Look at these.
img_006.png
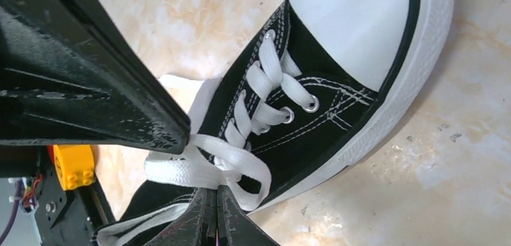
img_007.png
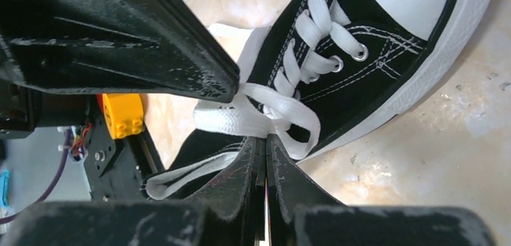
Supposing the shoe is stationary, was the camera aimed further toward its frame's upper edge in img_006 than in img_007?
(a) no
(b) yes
(b) yes

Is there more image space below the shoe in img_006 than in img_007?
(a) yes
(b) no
(b) no

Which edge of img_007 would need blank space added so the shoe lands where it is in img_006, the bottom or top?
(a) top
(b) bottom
(a) top

